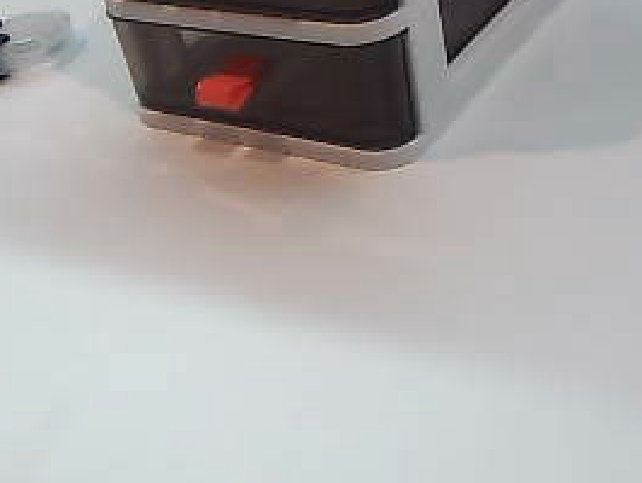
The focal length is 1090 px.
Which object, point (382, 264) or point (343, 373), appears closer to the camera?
point (343, 373)

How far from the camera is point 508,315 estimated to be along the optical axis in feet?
1.045

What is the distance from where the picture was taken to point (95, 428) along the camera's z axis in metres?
0.309

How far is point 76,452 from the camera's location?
30.3 cm

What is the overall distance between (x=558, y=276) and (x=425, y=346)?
4.6cm

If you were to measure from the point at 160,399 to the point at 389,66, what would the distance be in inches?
5.48

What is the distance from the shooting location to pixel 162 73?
1.383ft

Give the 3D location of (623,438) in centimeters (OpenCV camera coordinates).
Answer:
(7.3, 4.8, 27.8)

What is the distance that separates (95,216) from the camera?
0.398 m

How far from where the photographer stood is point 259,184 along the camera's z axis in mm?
395

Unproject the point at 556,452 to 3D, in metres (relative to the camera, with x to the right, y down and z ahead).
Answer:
(0.057, 0.051, 0.277)

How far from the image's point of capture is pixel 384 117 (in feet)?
1.268

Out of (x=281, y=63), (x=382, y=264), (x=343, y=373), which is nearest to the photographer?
(x=343, y=373)

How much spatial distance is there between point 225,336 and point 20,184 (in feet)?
0.458

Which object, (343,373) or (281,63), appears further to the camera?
(281,63)

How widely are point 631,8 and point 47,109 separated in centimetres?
24.7

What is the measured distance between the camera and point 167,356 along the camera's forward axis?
1.080 feet

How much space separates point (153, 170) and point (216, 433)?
14.4 cm

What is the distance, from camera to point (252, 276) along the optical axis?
0.353m

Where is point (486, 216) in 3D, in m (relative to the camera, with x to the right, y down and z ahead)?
(0.053, -0.008, 0.358)

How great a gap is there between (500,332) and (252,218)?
104mm

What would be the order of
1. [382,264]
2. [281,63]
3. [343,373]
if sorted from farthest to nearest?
1. [281,63]
2. [382,264]
3. [343,373]
